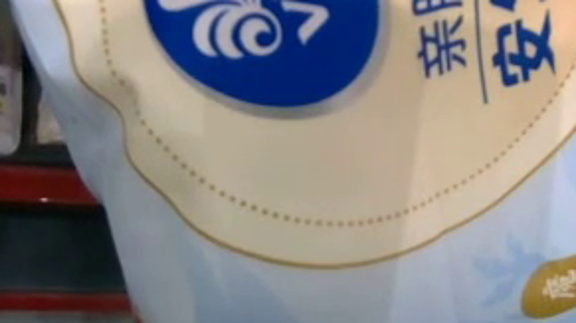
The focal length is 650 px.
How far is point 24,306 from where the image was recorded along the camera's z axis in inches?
41.10

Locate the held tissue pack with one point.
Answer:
[390,179]

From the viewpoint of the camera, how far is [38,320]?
105.1cm

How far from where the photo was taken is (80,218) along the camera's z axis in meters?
1.06

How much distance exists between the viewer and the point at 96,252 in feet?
3.45

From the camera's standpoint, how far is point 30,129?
67.4 centimetres

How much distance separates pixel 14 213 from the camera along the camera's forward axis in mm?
1042
